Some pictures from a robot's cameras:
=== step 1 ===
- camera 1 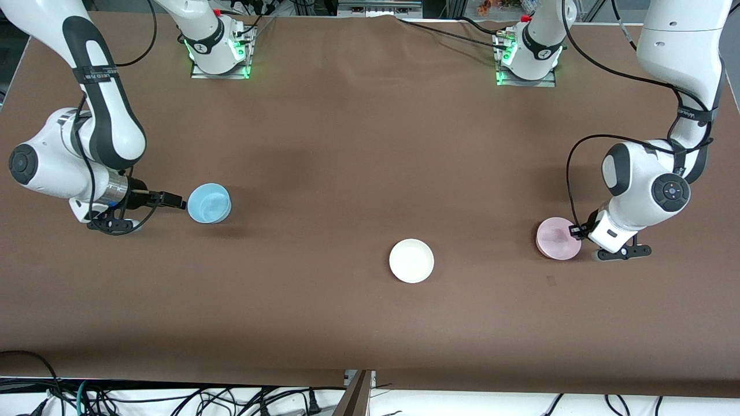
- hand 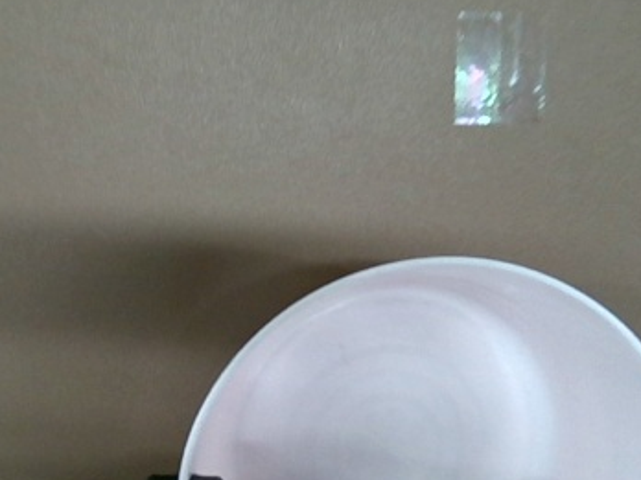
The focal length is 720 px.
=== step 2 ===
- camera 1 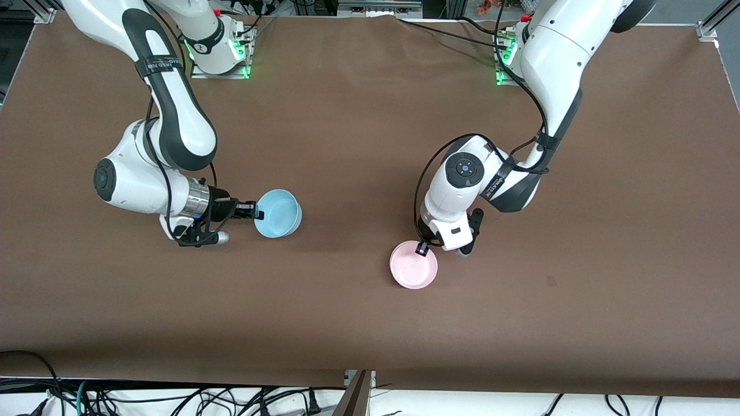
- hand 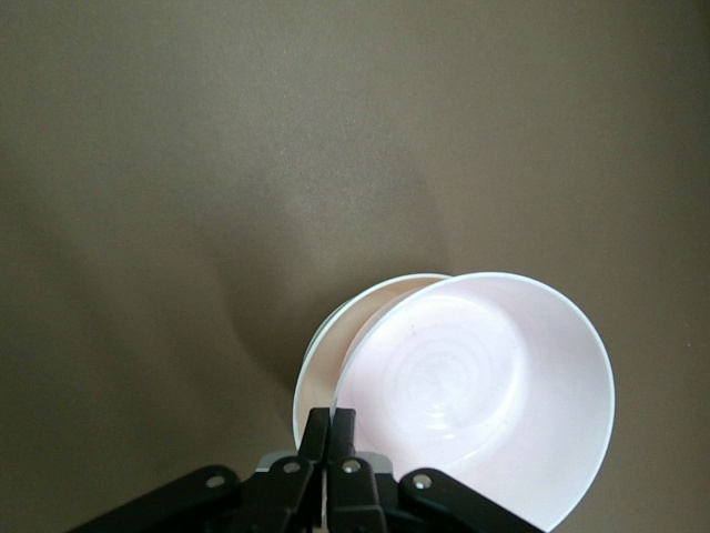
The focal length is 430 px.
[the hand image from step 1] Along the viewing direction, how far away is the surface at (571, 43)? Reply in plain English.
The depth is 0.20 m.
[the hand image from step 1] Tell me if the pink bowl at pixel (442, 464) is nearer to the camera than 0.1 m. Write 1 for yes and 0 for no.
0
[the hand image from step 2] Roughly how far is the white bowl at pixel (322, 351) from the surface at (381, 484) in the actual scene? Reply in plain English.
Close to 0.12 m.
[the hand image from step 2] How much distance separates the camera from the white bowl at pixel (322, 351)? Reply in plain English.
The depth is 0.23 m.
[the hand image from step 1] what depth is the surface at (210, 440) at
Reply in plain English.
It's 0.19 m away.
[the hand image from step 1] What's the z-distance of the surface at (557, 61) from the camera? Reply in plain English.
Roughly 0.20 m from the viewpoint.
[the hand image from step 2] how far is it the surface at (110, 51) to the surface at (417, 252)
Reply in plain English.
Looks like 0.18 m.
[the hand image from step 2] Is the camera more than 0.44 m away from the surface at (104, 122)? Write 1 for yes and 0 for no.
0
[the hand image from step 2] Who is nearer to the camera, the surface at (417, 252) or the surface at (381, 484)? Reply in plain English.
Should be the surface at (381, 484).
